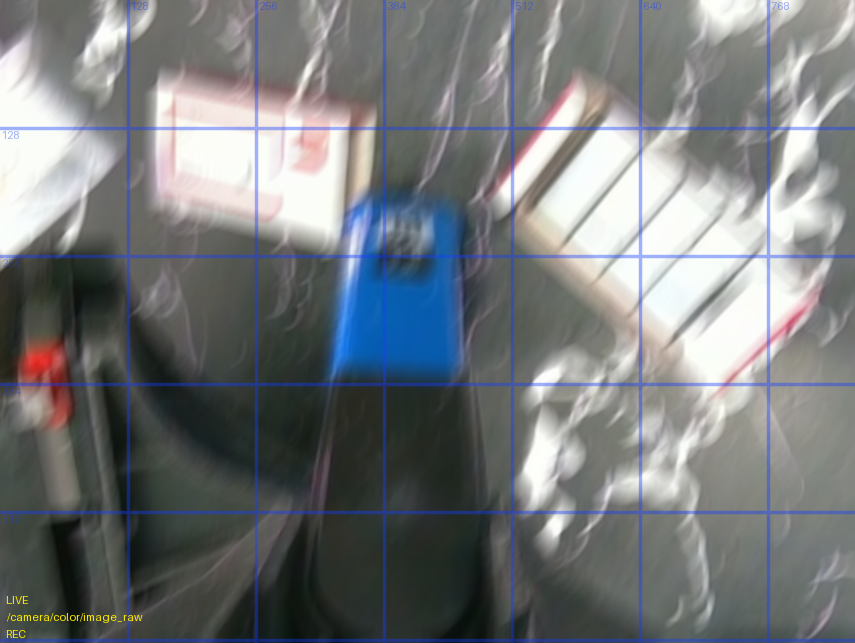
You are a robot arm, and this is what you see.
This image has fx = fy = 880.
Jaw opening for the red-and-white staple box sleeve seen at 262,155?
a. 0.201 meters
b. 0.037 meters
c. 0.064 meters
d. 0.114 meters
b

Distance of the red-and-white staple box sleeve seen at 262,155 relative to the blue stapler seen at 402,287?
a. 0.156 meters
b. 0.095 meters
b

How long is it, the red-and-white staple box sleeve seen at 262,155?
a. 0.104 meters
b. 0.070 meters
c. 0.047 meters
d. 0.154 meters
b

